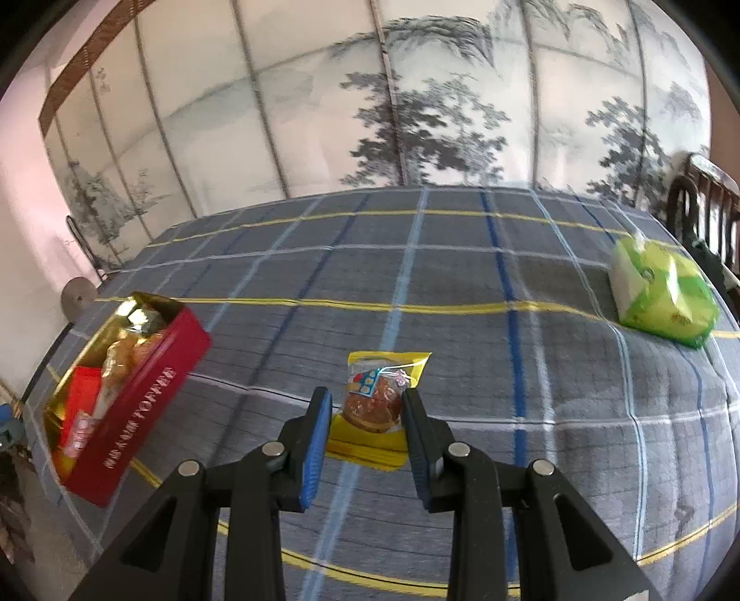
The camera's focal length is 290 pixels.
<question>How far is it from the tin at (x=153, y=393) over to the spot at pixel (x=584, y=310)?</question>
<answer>41.7 centimetres</answer>
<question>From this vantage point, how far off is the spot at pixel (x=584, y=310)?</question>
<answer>21.7 centimetres</answer>
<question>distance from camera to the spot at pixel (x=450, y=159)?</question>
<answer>83.3 centimetres</answer>
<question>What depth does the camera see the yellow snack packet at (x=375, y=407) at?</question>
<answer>11.3 centimetres</answer>
